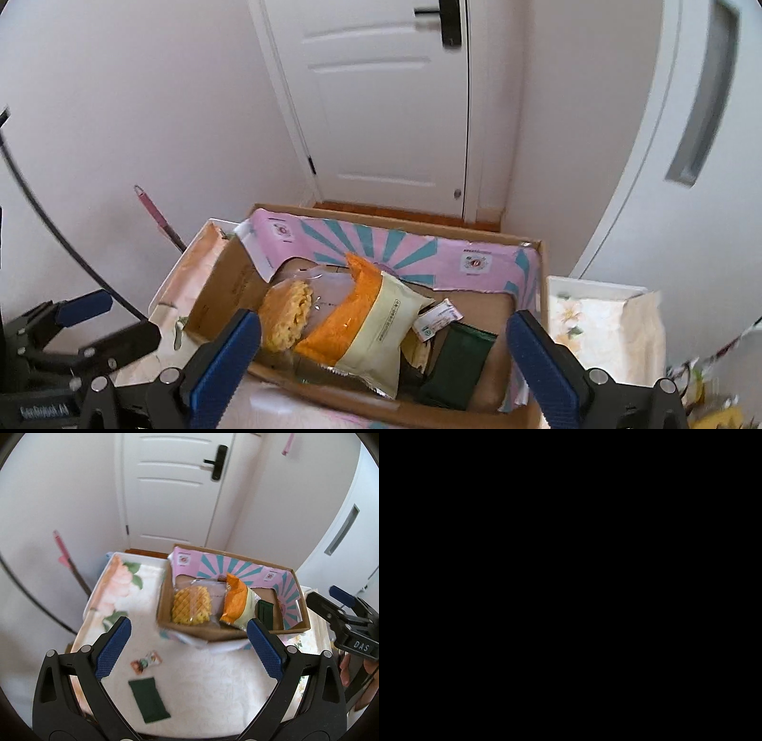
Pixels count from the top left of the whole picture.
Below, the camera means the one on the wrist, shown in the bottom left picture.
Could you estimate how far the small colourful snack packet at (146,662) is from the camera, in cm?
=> Estimated at 23.8 cm.
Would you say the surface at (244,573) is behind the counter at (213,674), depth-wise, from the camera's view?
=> yes
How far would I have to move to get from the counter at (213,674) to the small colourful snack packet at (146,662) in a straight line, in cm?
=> About 13.3 cm.
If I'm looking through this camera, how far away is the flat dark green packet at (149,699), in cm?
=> Maybe 19.1 cm.
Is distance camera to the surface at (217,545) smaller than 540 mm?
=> no
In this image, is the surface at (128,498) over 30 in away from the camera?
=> yes
